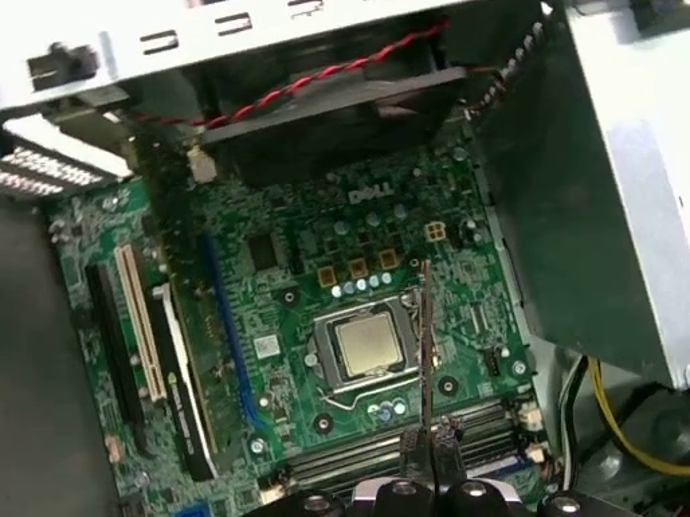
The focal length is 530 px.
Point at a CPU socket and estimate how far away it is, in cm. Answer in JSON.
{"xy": [363, 344], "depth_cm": 30.3}
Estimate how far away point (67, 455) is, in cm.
26.3
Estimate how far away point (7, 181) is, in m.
0.25
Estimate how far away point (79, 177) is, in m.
0.28
